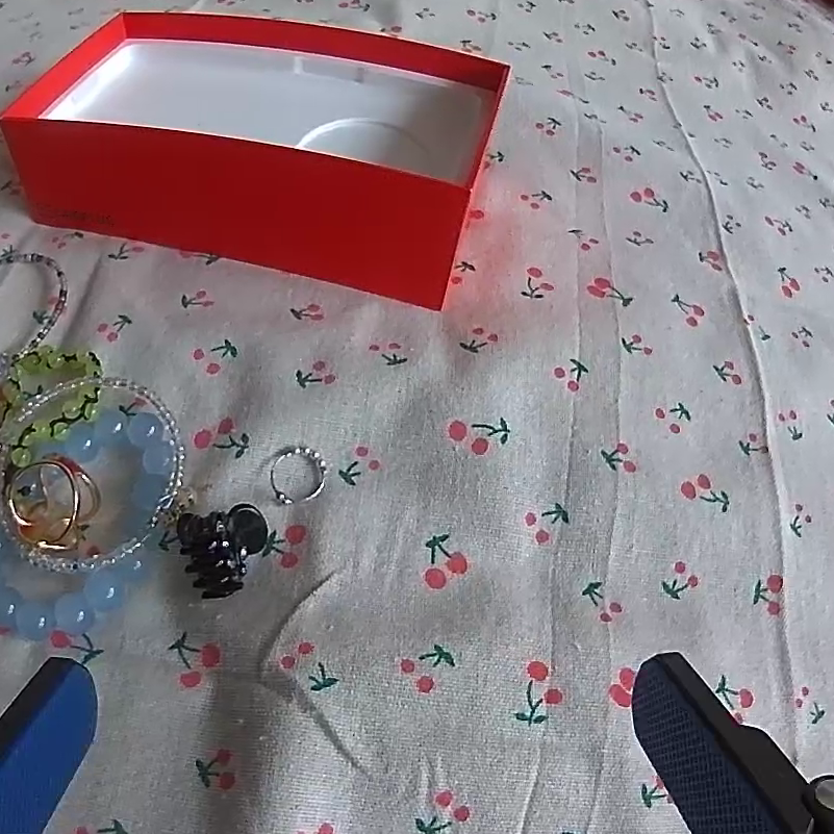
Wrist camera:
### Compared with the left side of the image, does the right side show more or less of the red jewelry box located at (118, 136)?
Less.

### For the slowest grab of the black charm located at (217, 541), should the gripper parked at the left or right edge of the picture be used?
Right.

